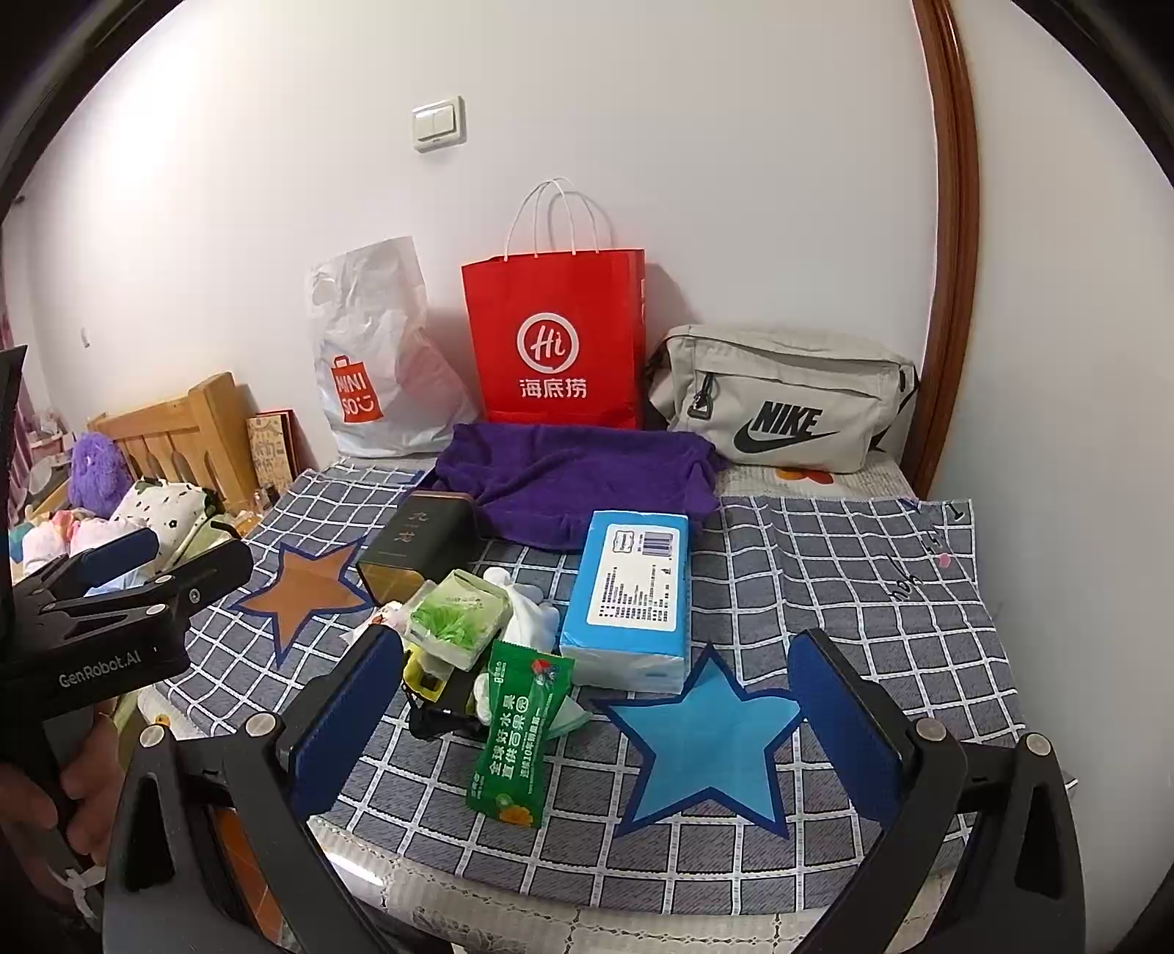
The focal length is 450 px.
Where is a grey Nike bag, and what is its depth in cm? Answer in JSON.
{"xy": [780, 398], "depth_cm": 53.9}
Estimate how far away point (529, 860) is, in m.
0.22
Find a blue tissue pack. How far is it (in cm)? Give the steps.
Position in the image: (625, 627)
Opposite edges: (570, 597), (690, 604)
Span in pixels = √((690 - 570)² + (604 - 597)²) = 120 px
Physical span ≈ 9.1 cm
Distance = focal length × physical span / span in pixels = 450 × 9.1 / 120 = 34.1 cm
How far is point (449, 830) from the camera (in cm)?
23.2
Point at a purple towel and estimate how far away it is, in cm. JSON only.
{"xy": [536, 481], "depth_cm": 57.6}
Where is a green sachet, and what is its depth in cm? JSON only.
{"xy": [527, 684], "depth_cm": 27.7}
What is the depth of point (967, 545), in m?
0.43
